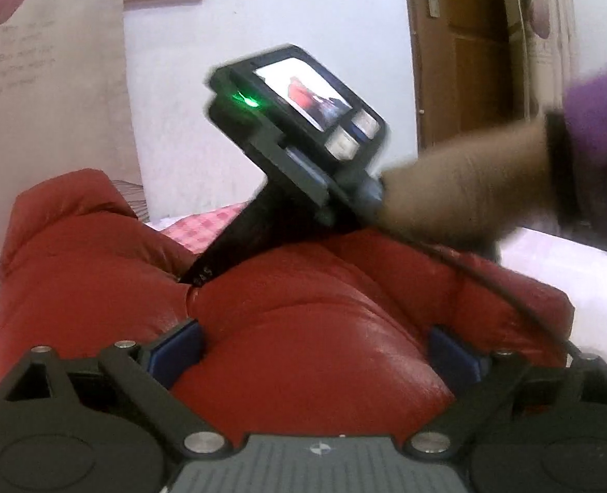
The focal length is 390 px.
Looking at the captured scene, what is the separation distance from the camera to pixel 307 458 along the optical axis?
0.06 m

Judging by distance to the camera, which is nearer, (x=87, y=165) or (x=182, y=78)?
(x=87, y=165)

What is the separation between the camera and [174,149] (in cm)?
51.2

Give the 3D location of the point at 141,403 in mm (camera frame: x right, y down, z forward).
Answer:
(-34, 32, 71)

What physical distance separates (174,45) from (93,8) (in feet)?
0.45

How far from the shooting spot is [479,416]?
0.216 feet

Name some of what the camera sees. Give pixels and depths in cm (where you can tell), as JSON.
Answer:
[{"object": "cable", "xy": [505, 292]}, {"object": "puffy red jacket", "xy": [303, 308]}, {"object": "floral curtain", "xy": [13, 49]}, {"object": "wooden door", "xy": [459, 23], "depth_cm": 83.7}]

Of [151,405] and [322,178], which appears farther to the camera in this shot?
[322,178]

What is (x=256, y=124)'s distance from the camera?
0.494 feet

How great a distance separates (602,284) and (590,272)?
0.02 m

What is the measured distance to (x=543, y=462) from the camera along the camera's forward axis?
0.05 m

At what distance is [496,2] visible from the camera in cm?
92.1

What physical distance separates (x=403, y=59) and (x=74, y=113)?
26.10 inches

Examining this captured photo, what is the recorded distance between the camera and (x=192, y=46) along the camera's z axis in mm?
485

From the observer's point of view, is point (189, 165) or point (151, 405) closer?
point (151, 405)

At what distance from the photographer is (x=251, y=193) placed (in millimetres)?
606

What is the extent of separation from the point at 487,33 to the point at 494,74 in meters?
0.13

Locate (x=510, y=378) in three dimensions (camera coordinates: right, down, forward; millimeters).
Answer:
(48, 31, 78)
